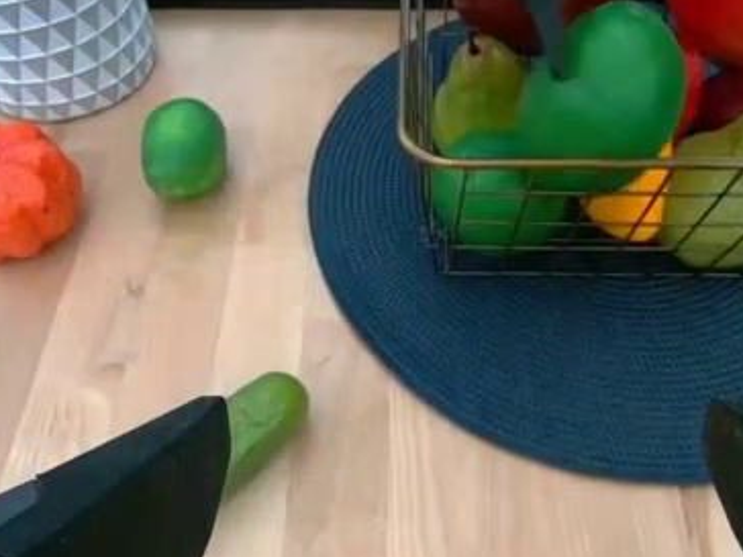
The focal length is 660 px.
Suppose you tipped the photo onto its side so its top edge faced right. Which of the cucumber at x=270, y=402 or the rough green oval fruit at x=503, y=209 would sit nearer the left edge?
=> The cucumber.
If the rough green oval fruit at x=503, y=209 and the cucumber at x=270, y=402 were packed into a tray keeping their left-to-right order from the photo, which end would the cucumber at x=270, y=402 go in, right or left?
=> Left.
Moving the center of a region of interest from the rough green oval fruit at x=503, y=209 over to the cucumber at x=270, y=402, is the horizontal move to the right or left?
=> Left.
